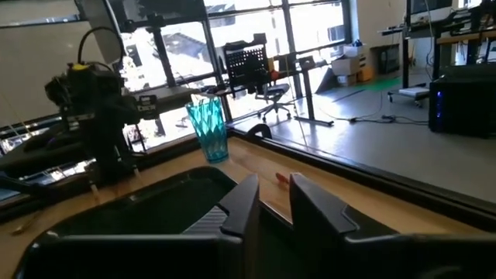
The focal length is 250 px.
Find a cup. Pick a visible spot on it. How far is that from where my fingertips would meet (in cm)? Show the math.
Where the fingertips would meet: pixel (277, 183), depth ~ 10.9 cm
Cup: pixel (205, 111), depth ~ 61.7 cm
Ahead = object depth - fingertip depth = 61.7 - 10.9 = 50.8 cm
Right of the fingertips ~ -12.6 cm
Down from the fingertips ~ -8.9 cm
Total distance = sqrt(ahead**2 + right**2 + down**2) = sqrt(50.8**2 + (-12.6)**2 + (-8.9)**2) = 53.1 cm
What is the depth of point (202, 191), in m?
0.522
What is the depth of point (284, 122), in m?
3.812
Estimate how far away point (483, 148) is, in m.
2.126
